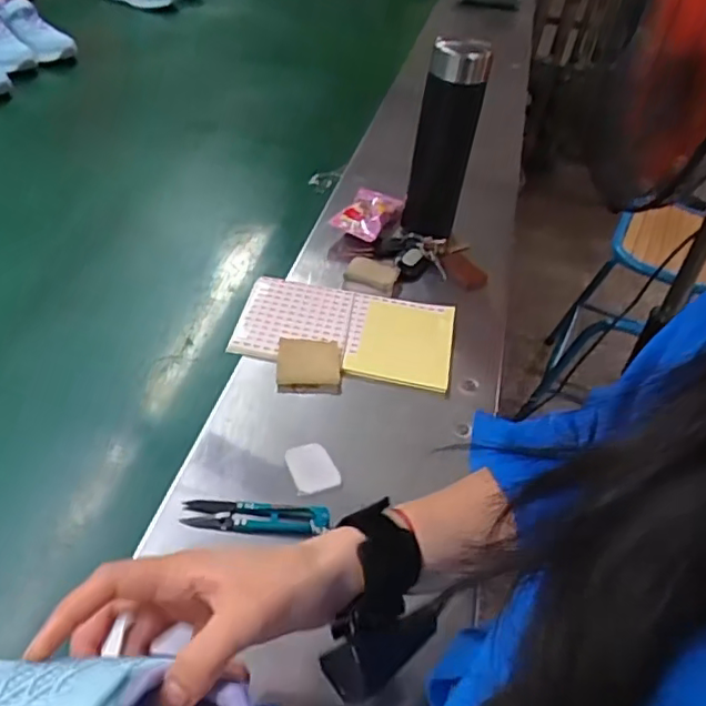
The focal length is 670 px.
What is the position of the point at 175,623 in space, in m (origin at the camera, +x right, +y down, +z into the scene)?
(-0.097, 0.147, 0.365)

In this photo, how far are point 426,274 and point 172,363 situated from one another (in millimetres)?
292

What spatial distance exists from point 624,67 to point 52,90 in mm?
886

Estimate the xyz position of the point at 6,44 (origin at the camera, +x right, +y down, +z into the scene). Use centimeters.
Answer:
(-57.0, -50.6, 109.8)

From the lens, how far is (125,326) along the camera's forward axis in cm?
73.9

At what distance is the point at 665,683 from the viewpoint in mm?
193

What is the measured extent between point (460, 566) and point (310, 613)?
9.4 cm

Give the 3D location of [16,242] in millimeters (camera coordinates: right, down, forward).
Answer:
(-390, -128, 773)

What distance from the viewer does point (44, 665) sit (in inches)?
11.57

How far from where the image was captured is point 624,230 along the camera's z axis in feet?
4.085

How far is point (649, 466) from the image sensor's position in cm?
21.3

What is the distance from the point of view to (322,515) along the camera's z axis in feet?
1.625

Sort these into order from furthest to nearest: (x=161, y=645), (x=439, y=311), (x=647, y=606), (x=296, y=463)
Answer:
(x=439, y=311), (x=296, y=463), (x=161, y=645), (x=647, y=606)

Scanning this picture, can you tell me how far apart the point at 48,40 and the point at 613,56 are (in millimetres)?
918

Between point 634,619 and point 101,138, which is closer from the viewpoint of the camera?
point 634,619

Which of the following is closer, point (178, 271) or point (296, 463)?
point (296, 463)

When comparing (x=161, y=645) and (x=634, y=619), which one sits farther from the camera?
(x=161, y=645)

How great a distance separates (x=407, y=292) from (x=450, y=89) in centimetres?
21.6

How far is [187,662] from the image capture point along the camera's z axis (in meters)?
0.301

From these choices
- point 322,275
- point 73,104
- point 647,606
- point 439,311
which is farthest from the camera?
point 73,104

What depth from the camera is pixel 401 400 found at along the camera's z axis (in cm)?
61.9

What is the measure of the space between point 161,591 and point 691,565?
0.242 meters

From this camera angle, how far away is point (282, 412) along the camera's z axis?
0.605 metres
